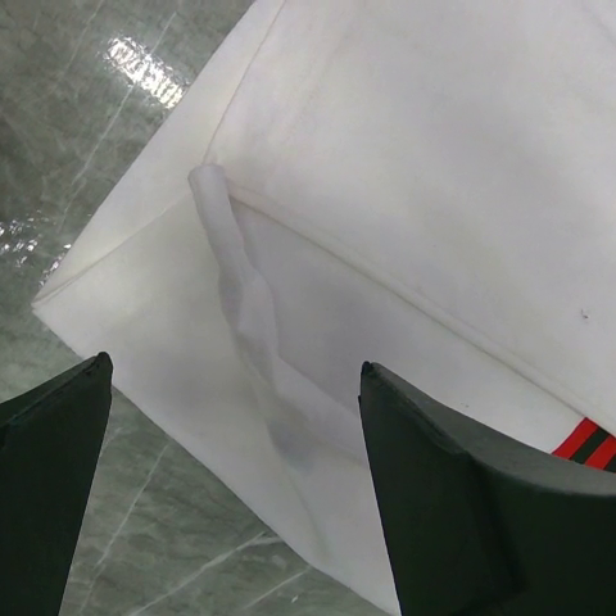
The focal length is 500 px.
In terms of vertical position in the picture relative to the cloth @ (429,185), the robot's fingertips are further down.
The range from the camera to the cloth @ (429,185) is 20 centimeters.
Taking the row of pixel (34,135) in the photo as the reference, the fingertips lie below it.
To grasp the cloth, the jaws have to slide right.
